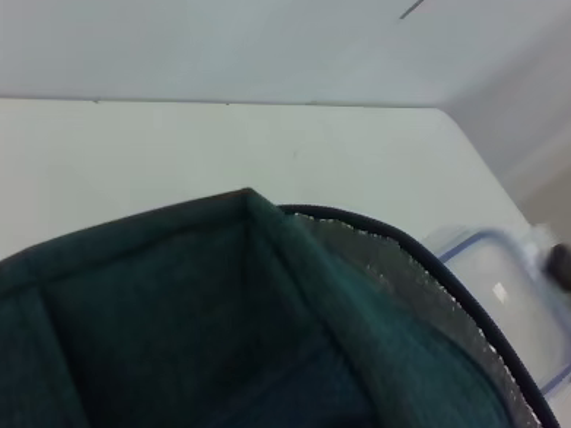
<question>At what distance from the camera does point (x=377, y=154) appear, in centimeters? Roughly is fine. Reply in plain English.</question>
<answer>Along the camera's viewing axis, point (x=377, y=154) is 77 centimeters out.</answer>
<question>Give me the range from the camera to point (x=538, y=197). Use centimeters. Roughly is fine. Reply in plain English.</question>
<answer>The distance between the lens and point (x=538, y=197) is 159 centimeters.</answer>
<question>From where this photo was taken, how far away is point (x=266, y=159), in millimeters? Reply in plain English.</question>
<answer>Point (x=266, y=159) lies at roughly 635 millimeters from the camera.</answer>
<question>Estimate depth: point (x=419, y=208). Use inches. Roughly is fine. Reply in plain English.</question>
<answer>The camera sees point (x=419, y=208) at a depth of 30 inches.</answer>
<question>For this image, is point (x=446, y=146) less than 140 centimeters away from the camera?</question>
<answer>Yes.</answer>
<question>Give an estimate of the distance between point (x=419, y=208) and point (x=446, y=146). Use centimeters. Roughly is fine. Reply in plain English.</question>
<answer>Going straight from point (x=419, y=208) to point (x=446, y=146) covers 14 centimeters.</answer>
